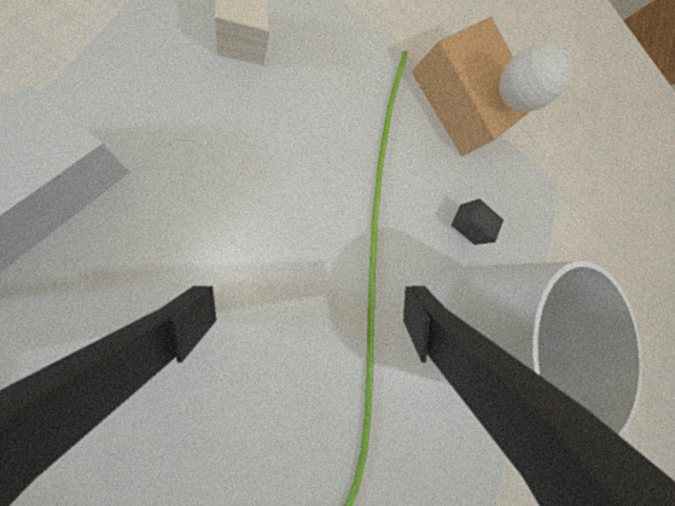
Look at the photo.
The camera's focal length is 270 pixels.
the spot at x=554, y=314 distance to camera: 19.0 centimetres.
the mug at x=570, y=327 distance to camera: 18.3 centimetres.
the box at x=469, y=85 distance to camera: 19.6 centimetres.
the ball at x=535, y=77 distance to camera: 17.4 centimetres.
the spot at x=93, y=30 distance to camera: 14.2 centimetres.
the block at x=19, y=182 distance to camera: 10.2 centimetres.
